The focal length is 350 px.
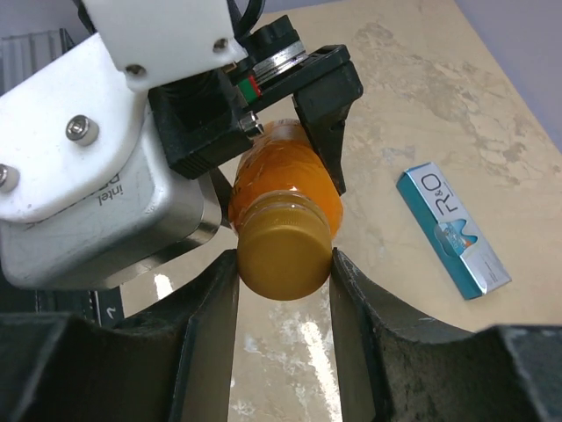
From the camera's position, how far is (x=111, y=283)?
3.32 inches

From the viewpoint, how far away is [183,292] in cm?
10.4

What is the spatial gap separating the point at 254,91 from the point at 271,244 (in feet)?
0.184

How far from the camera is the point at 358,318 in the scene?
0.089 meters

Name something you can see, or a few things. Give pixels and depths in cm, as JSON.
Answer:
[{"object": "bottle", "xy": [285, 180], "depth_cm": 16.3}]

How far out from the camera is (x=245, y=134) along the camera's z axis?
66 mm

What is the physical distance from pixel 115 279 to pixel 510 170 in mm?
608

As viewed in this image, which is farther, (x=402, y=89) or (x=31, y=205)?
(x=402, y=89)

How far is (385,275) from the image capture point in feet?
0.393

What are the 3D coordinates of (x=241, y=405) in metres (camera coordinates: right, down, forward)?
(-0.053, 0.219, 0.398)

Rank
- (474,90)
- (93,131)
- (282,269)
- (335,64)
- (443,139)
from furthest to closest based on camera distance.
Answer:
(474,90)
(443,139)
(282,269)
(335,64)
(93,131)

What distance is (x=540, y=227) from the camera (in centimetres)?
50.5

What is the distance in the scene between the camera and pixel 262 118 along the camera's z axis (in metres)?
0.541

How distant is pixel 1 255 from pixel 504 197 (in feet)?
1.953

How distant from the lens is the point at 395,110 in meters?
0.569

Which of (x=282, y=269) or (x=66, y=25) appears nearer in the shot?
(x=282, y=269)

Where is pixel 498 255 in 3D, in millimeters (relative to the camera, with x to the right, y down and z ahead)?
(298, 55, 484)

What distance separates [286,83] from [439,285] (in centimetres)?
42.9
